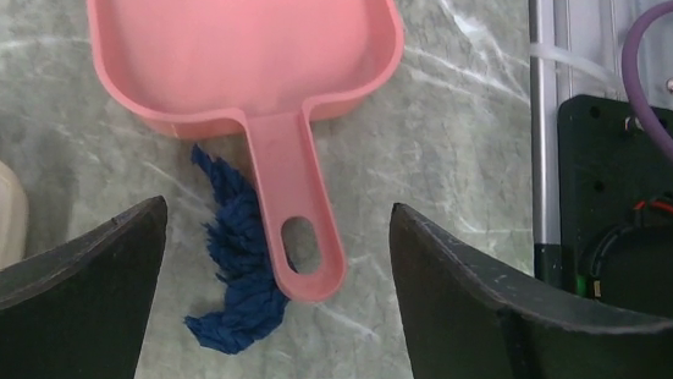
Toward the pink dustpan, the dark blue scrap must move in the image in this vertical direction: up.
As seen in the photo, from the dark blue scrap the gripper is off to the right.
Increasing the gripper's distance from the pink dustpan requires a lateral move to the right.
